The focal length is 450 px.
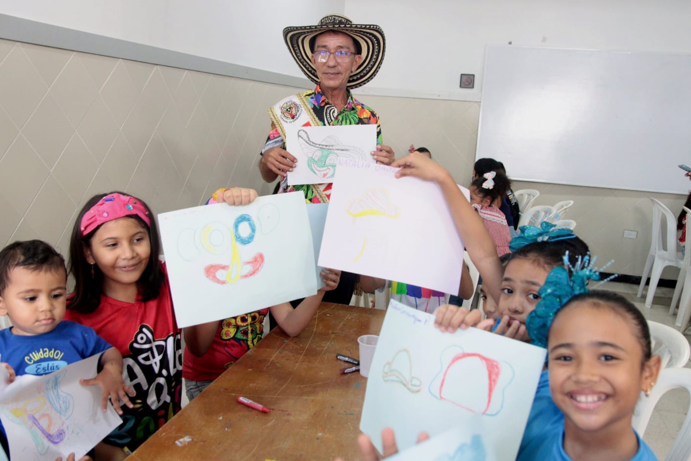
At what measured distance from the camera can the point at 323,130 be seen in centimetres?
175

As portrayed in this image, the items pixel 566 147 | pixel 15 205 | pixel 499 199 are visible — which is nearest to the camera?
pixel 15 205

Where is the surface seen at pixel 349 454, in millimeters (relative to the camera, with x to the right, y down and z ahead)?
(10, 487, 977)

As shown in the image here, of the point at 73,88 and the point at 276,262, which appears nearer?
the point at 276,262

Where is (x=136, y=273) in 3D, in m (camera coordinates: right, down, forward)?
(-0.65, 0.13, 1.40)

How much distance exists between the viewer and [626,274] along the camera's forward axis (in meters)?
5.46

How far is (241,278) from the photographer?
1302 mm

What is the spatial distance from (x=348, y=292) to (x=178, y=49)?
5.31ft

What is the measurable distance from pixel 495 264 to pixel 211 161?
2.06 m

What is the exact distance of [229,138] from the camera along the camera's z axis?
9.85ft

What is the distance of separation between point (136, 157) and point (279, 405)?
158 centimetres

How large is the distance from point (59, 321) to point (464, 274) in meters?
1.27

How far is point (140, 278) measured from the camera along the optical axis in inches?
57.6

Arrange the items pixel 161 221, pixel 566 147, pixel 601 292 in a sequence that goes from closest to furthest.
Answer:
pixel 601 292
pixel 161 221
pixel 566 147

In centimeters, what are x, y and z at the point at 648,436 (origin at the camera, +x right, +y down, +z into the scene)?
(168, 114, 249)

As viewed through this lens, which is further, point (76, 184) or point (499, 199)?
point (499, 199)

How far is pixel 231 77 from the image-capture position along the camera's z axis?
9.73 feet

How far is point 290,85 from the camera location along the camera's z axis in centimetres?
391

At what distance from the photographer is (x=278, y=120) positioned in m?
1.90

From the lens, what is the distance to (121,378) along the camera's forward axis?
121 cm

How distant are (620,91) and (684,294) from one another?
241 centimetres

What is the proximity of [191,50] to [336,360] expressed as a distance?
204cm

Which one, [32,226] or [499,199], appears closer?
[32,226]
